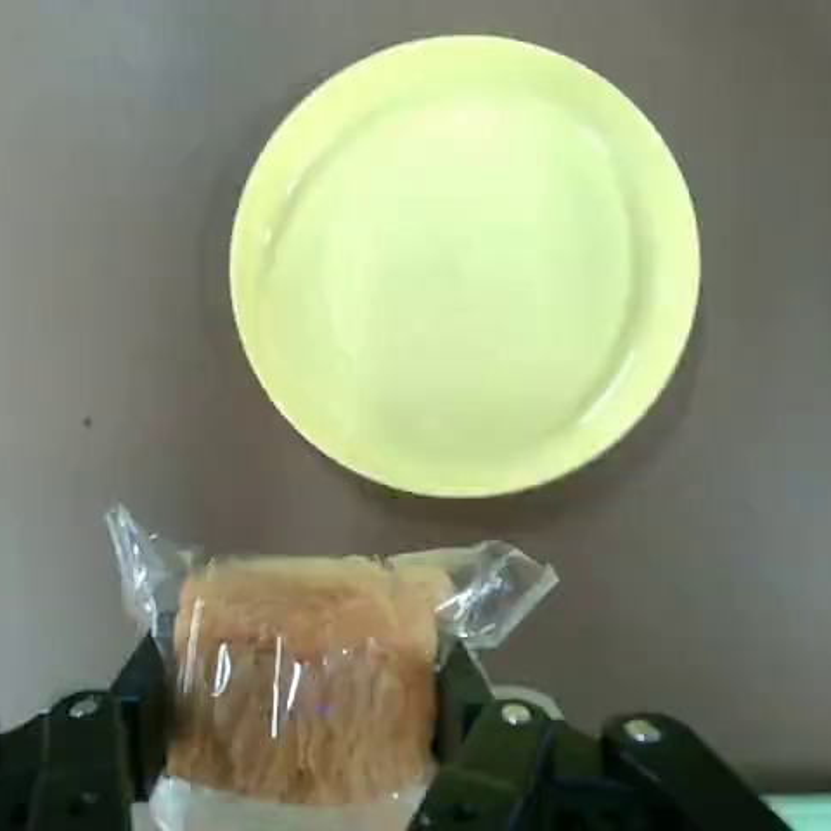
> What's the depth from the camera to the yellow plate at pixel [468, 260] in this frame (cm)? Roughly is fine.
28 centimeters
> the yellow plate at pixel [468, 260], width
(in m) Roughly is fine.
0.19 meters
